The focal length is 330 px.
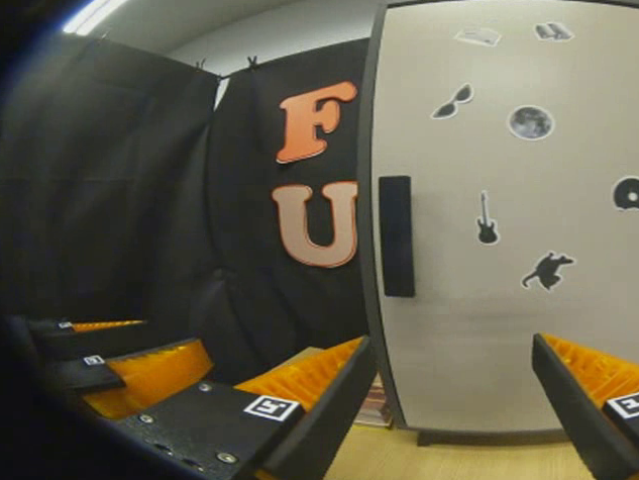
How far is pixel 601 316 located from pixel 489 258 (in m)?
0.115

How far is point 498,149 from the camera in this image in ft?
0.668

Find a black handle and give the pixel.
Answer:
(397,235)

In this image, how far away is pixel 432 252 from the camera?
9.47 inches

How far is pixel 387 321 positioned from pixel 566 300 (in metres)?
0.154

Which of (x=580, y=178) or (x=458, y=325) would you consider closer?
(x=580, y=178)

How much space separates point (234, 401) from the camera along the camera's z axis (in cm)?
8.9

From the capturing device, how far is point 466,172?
0.218 meters

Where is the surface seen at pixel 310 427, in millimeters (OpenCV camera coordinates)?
(-9, 61, 80)

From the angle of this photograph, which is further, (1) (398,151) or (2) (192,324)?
(2) (192,324)

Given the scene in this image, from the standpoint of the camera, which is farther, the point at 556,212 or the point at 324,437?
the point at 556,212

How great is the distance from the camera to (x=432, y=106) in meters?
0.224

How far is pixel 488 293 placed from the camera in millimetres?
224

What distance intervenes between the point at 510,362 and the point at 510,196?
16.3 cm

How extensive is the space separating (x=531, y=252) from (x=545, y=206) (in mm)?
42

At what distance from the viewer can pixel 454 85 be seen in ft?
0.697

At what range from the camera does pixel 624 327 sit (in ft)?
0.548

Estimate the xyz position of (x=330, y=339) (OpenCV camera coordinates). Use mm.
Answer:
(15, 333, 939)
